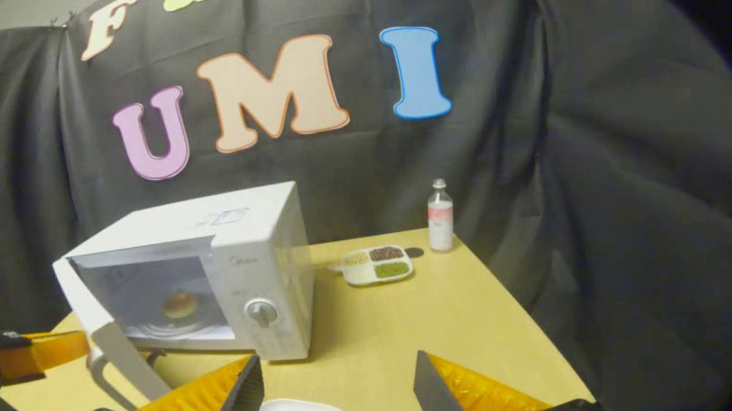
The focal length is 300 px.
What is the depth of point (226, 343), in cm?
45.3
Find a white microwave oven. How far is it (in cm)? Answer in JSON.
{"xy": [219, 275], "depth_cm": 39.0}
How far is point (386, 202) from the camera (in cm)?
78.4
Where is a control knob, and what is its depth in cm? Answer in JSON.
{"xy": [262, 313], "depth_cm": 37.3}
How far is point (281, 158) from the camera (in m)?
0.734
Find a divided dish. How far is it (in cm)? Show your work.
Position in the image: (377, 264)
Edges: (338, 271), (410, 260)
Span in pixels = √((410 - 338)² + (271 - 260)²) = 73 px
Real span ≈ 16.7 cm
Depth = focal length × real span / span in pixels = 300 × 16.7 / 73 = 68.6 cm
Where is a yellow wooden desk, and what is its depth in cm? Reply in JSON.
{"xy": [389, 333], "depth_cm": 46.7}
